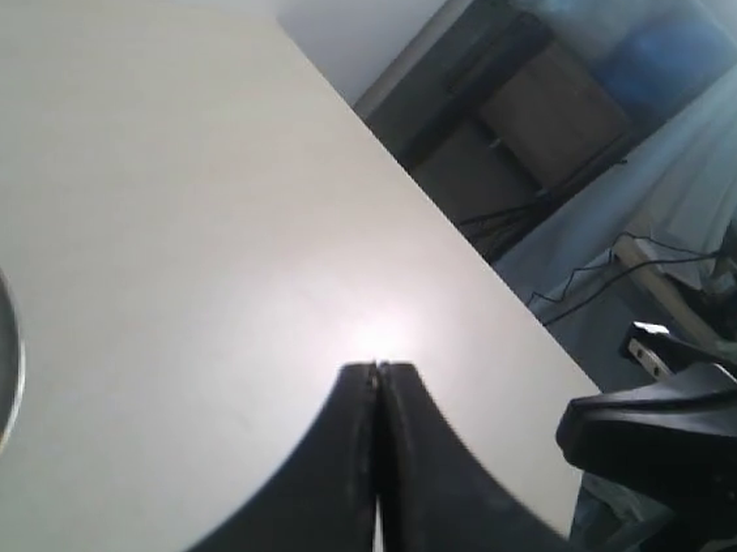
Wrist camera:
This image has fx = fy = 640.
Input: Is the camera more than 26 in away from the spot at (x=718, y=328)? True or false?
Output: True
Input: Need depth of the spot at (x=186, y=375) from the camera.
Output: Somewhere near 42.0 cm.
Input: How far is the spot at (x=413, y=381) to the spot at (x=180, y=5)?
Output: They're about 76.1 cm apart.
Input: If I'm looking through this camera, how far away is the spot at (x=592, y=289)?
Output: The spot at (x=592, y=289) sits about 176.8 cm away.
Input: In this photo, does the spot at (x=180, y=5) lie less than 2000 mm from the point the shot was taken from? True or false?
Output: True
